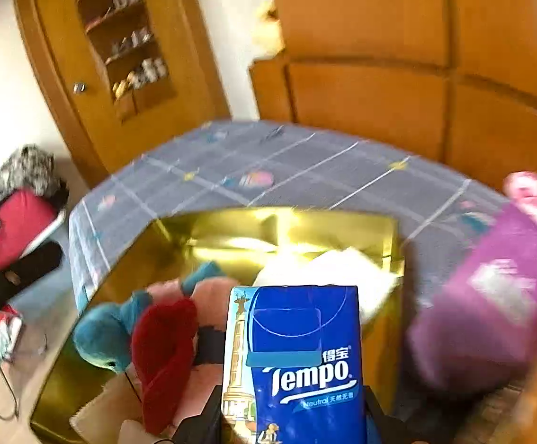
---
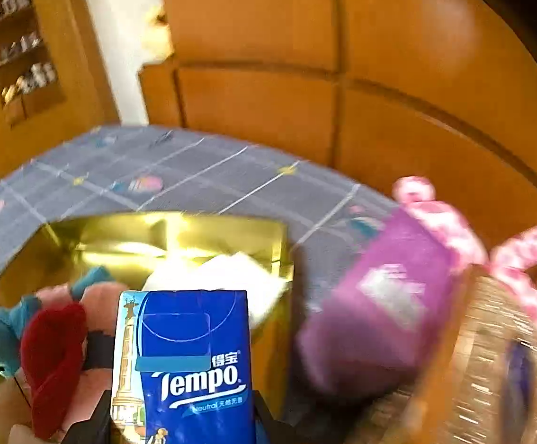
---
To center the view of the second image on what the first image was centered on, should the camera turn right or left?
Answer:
Left.
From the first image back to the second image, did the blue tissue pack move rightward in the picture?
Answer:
No.
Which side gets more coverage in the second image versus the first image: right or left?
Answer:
Right.
